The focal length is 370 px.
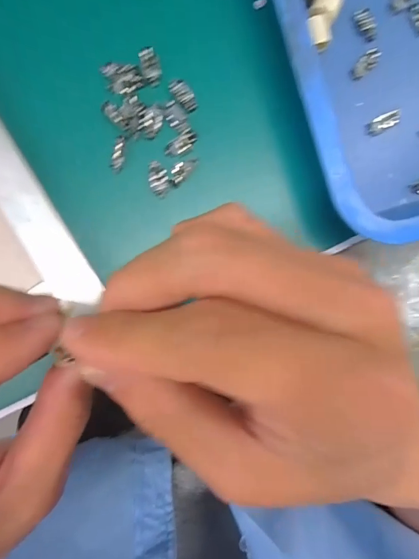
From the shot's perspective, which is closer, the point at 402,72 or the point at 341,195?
the point at 341,195

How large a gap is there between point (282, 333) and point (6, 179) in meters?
0.235

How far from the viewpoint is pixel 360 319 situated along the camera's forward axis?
0.094 meters

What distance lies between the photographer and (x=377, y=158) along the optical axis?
296mm

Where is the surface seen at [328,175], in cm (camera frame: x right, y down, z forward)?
(8.1, -7.1, 25.5)

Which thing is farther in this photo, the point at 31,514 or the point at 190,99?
the point at 190,99

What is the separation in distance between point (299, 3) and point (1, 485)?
31.5cm

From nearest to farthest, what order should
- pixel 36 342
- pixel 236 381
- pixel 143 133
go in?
pixel 236 381 → pixel 36 342 → pixel 143 133

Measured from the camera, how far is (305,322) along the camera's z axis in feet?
0.303

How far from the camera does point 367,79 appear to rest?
0.291m

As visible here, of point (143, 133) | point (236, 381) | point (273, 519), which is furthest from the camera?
point (143, 133)

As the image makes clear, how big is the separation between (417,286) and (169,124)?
61.2cm

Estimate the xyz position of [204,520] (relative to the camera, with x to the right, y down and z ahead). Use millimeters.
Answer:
(-4, 184, 285)

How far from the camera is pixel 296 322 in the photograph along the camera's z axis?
0.092 meters

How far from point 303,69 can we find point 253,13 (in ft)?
0.268

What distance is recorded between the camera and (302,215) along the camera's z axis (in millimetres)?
325

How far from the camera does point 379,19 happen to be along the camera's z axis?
0.290 m

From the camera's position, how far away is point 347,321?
93mm

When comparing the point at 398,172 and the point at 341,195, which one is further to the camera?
the point at 398,172

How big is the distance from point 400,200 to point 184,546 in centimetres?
31.0

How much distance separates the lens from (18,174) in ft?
0.818

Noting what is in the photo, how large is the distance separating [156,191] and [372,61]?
0.195m

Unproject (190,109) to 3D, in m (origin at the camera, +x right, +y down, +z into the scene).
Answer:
(-0.014, -0.127, 0.278)
